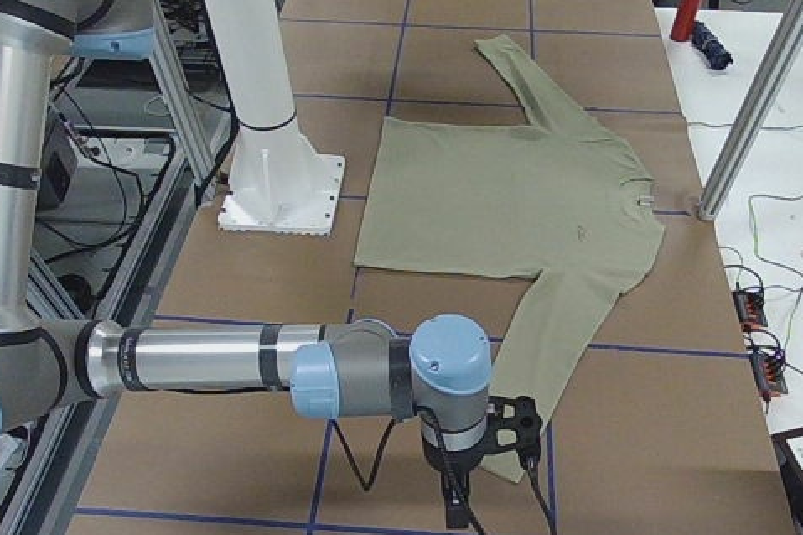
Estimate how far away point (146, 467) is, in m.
1.084
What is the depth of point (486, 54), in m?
1.846
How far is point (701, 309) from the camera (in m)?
1.290
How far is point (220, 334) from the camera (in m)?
0.726
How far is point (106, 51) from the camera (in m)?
0.650
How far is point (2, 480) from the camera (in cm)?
183.5
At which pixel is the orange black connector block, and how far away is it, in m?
(751, 311), 1.376 m
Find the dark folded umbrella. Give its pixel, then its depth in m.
(716, 56), 1.970 m
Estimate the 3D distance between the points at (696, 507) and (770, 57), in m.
0.823
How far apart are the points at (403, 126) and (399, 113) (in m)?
0.085
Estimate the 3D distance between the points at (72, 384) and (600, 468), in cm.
82.0
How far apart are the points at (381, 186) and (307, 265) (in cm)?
29.5
